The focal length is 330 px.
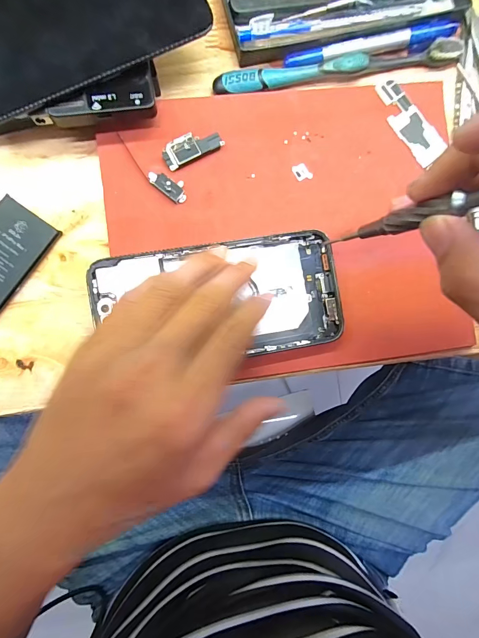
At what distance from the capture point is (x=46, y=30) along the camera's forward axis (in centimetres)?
19.0

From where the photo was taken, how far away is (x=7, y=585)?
147mm

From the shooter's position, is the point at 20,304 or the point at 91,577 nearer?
the point at 20,304

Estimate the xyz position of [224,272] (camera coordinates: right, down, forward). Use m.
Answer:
(-0.008, -0.024, 0.171)

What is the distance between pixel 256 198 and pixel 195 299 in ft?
0.354

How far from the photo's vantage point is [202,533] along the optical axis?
33.6cm

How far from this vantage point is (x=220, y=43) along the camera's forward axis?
9.19 inches

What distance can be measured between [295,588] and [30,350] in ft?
0.923

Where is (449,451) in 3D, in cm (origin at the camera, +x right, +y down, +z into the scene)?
(23.3, 14.7, 36.6)

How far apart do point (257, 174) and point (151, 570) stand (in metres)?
0.363

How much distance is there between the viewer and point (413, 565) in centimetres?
100.2

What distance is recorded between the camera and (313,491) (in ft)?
1.253

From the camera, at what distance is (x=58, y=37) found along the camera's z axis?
0.191 m

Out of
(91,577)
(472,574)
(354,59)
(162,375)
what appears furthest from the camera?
(472,574)

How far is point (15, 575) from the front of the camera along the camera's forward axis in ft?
0.474

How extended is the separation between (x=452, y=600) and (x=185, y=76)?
132.8 centimetres

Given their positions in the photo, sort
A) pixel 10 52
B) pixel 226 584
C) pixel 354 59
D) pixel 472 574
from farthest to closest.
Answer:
pixel 472 574, pixel 226 584, pixel 354 59, pixel 10 52

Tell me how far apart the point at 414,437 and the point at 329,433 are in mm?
98

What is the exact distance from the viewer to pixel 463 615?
2.901ft

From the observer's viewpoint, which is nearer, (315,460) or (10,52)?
(10,52)

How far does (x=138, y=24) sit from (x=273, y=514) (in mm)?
429

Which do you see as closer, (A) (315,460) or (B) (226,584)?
(B) (226,584)

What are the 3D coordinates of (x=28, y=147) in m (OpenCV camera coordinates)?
(-0.141, -0.114, 0.219)
